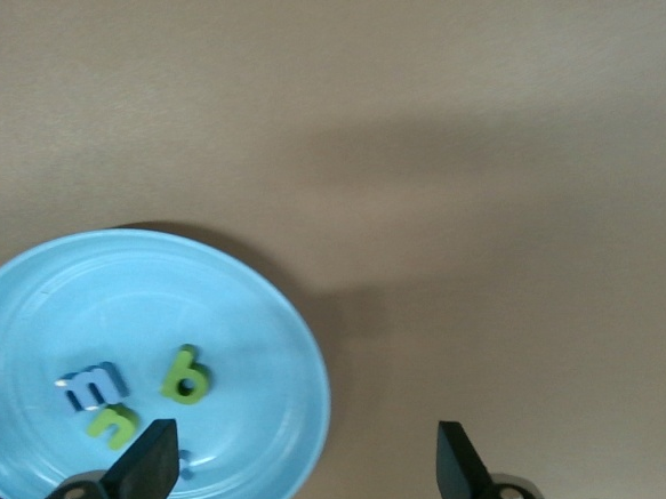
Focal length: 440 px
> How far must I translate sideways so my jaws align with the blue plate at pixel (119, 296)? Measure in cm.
Left: 10.8 cm.
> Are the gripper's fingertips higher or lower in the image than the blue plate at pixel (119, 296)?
Lower.
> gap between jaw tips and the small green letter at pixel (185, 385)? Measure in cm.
12.3 cm.
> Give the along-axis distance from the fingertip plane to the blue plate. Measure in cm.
8.2 cm.
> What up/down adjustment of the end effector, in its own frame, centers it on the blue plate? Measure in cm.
Up: 4.6 cm.
